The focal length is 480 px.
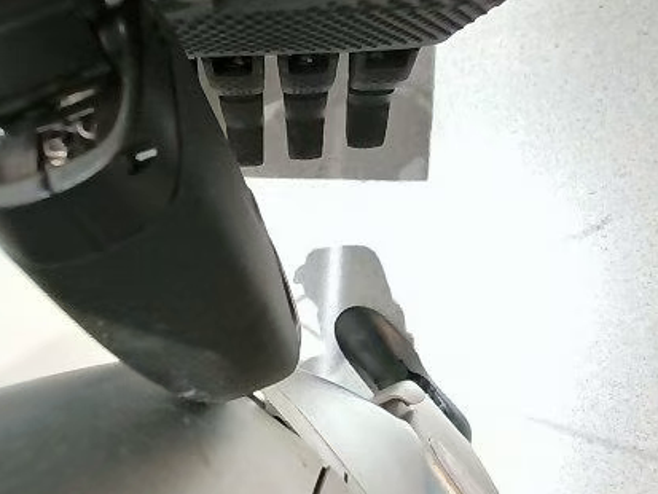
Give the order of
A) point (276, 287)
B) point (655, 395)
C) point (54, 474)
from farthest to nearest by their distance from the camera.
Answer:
1. point (655, 395)
2. point (276, 287)
3. point (54, 474)

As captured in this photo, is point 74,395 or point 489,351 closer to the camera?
point 74,395

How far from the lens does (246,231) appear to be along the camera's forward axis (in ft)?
0.228

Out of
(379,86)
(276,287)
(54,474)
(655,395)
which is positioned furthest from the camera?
(655,395)

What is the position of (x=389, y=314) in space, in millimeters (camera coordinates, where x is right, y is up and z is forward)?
(74, -86, 628)

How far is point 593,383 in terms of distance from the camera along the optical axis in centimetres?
59.0

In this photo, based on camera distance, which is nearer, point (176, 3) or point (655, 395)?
point (176, 3)

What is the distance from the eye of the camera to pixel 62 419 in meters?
0.072

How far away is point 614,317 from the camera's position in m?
0.591

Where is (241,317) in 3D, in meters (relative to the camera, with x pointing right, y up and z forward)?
(-0.014, -0.012, 0.077)

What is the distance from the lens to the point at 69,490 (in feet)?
0.191

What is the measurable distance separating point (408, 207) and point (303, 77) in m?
0.493

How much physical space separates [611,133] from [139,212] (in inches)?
26.09

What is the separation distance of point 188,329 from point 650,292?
63.6 centimetres

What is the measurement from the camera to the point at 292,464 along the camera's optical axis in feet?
0.356

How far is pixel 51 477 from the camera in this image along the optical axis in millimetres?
58

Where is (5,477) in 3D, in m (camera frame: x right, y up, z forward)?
(-0.039, -0.028, 0.054)

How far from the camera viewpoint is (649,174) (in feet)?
1.954

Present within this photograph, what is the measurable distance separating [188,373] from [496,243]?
57.6 centimetres

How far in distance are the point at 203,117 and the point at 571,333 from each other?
2.038 feet

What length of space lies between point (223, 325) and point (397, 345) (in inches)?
21.21

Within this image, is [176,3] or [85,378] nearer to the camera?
[176,3]

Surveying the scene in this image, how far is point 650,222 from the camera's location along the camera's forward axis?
59.1 centimetres
